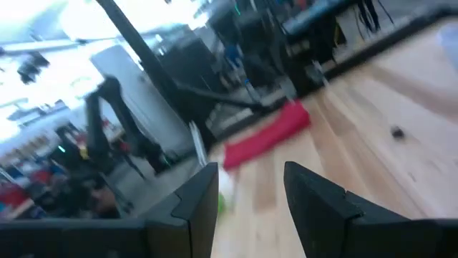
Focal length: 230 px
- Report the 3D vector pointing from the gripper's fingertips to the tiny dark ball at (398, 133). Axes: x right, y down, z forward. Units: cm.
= (23.4, -1.4, 22.7)
